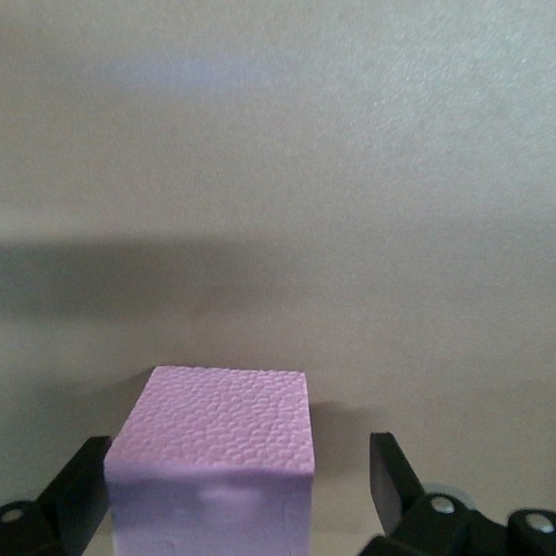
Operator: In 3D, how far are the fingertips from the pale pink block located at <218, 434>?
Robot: It's 1.1 inches.
